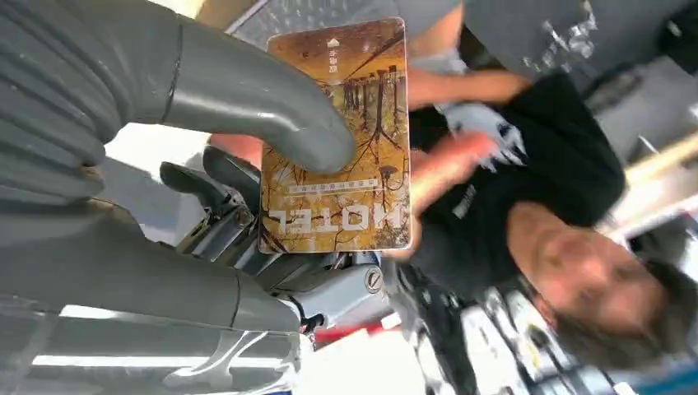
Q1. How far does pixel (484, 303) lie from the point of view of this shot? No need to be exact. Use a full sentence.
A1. The range from the camera to pixel (484, 303) is 1.8 metres.

